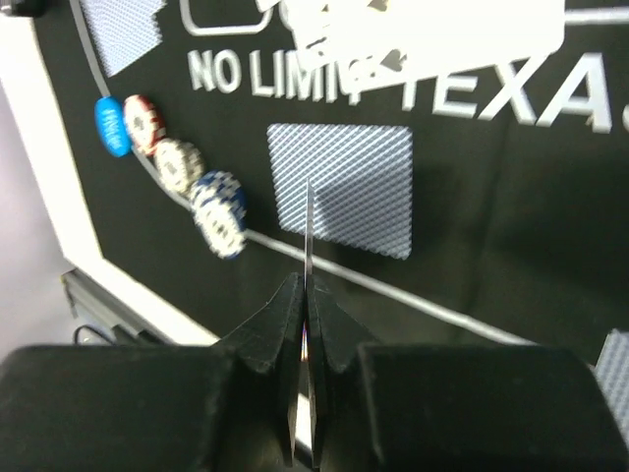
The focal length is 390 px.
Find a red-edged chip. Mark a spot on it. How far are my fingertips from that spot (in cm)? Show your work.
Where the fingertips would meet: at (304, 283), depth: about 14.9 cm
Red-edged chip: at (142, 118), depth: about 28.7 cm
Ahead = object depth - fingertip depth = 28.7 - 14.9 = 13.8 cm
Right of the fingertips: about -12.3 cm
Down from the fingertips: about -10.5 cm
Straight-line distance = sqrt(ahead^2 + right^2 + down^2) = sqrt(13.8^2 + (-12.3)^2 + (-10.5)^2) = 21.3 cm
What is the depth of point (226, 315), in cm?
33.5
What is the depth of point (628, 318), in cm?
13.7
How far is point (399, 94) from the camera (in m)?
0.16
